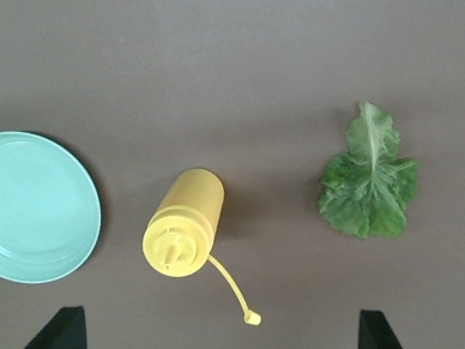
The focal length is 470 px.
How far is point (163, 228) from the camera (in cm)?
41.9
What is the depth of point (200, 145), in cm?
57.0
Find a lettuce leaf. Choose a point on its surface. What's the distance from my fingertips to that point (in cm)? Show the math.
Where the fingertips would meet: pixel (227, 320), depth ≈ 16.4 cm
Lettuce leaf: pixel (368, 180), depth ≈ 55.4 cm
Forward = object depth − fingertip depth = 55.4 − 16.4 = 39.0 cm
Right of the fingertips ≈ 14.3 cm
Down from the fingertips ≈ -2.5 cm
Total distance = √(forward² + right² + down²) = √(39.0² + 14.3² + (-2.5)²) = 41.6 cm
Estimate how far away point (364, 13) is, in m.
0.527
